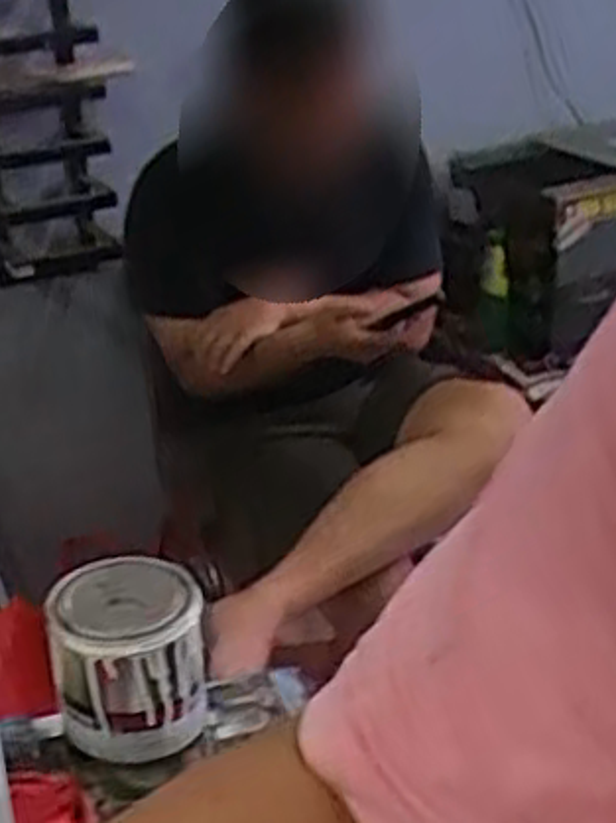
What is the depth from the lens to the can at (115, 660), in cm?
83.1
